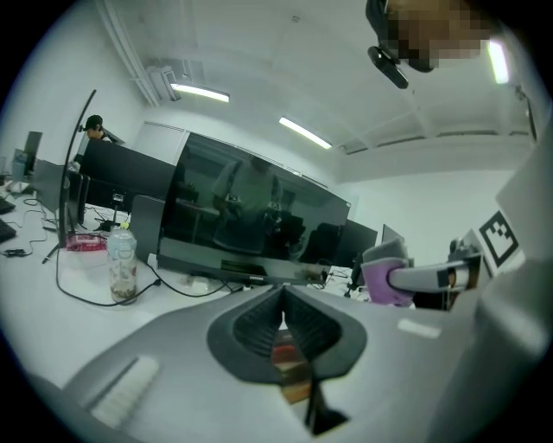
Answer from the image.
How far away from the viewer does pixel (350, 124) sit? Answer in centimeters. It's about 227.3 cm away.
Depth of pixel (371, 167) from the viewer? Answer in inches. 109.5 in.
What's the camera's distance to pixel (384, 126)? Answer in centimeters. Depth: 205.5 cm.
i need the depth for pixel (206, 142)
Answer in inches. Depth: 11.6 in.
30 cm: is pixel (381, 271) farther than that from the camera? No.
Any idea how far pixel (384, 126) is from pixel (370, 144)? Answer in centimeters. Best guess: 72.5 cm.
